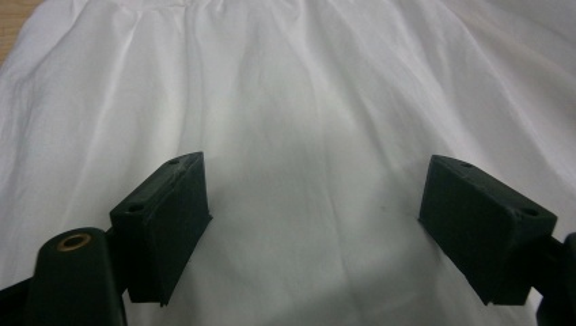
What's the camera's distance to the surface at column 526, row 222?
Estimated at 65 mm.
